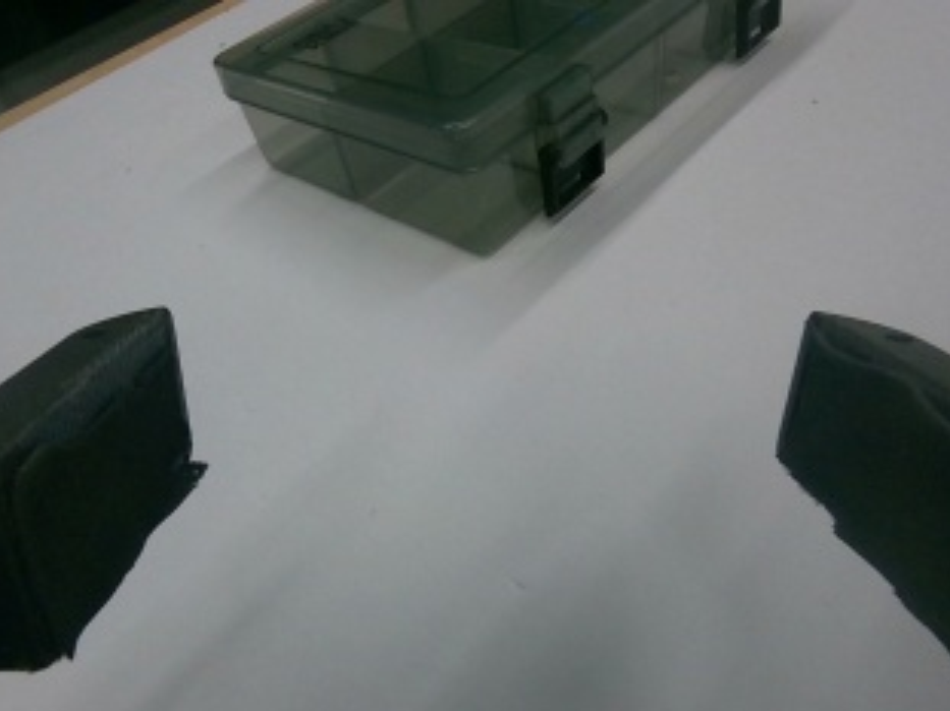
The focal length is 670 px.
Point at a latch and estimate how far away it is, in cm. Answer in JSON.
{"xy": [572, 117], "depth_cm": 19.5}
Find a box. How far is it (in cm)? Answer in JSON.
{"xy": [447, 108], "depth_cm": 18.4}
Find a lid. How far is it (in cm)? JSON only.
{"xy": [343, 65], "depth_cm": 23.4}
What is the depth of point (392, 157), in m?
0.207
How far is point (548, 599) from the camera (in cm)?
13.2
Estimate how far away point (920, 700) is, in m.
0.108
